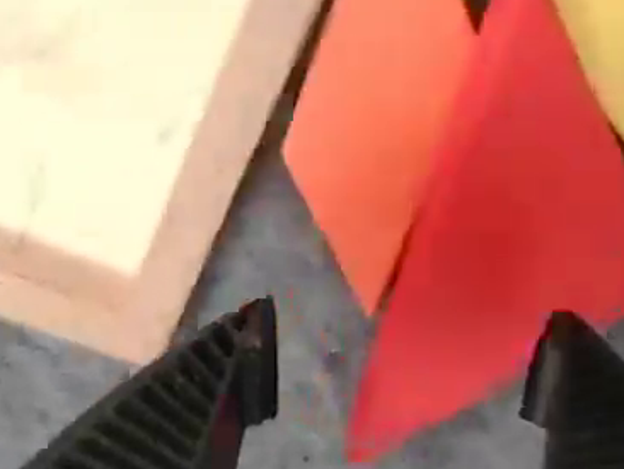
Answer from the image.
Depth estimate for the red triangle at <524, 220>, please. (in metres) The camera is 0.126 m from the red triangle at <524, 220>.
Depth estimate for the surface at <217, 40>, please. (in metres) The camera is 0.119 m from the surface at <217, 40>.
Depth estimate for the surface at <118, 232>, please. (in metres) The camera is 0.132 m from the surface at <118, 232>.
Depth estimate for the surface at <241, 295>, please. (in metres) The camera is 0.143 m from the surface at <241, 295>.
